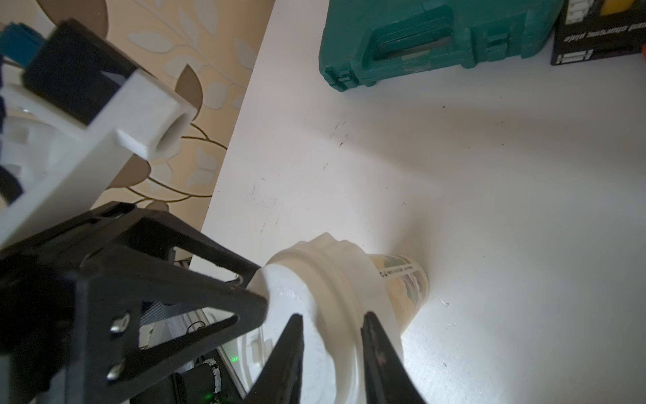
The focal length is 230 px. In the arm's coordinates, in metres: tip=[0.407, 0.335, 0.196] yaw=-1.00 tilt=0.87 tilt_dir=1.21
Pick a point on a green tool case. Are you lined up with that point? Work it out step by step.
Green tool case: at (384, 38)
Going straight down, the gripper lands at: (424, 280)
Offset right in the image ≈ -0.024 m
Offset up in the image ≈ 0.265 m
Image right, in the arm's axes = (cos(yaw), sin(yaw)) = (cos(-1.00), sin(-1.00)) = (0.540, -0.841)
Image up, in the arm's axes = (-sin(yaw), cos(yaw)) = (0.841, 0.540)
Move = offset right × image right + offset up × image up = -0.024 × (0.540, -0.841) + 0.265 × (0.841, 0.540) = (0.210, 0.163) m
Target = tip + move = (0.407, 0.335) + (0.210, 0.163) = (0.617, 0.498) m
Length of the move = √(0.210² + 0.163²) = 0.266 m
Lined up (within 0.02 m)? 0.266 ≥ 0.02, so no
